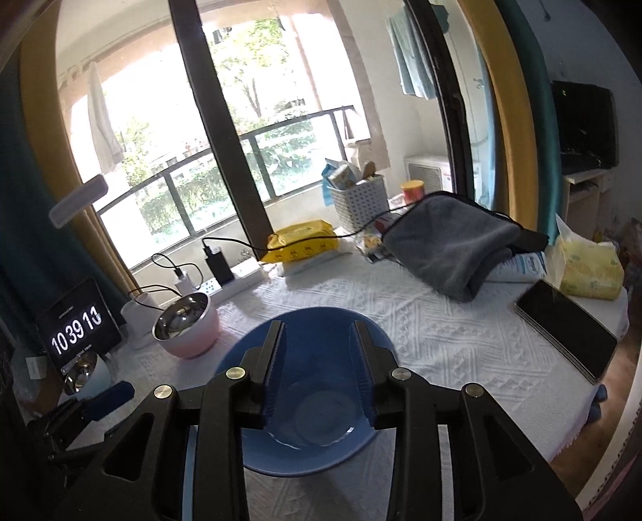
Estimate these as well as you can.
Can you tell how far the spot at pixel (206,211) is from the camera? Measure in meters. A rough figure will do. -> 1.89 meters.
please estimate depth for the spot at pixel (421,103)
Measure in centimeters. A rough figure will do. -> 190 centimeters.
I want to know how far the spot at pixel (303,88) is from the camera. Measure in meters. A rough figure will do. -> 1.79 meters.
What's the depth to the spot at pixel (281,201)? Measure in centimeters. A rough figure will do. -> 206 centimeters.
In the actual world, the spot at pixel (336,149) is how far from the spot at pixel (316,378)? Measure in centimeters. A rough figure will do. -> 223 centimeters.
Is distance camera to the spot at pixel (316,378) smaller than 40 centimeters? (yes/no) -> Yes.
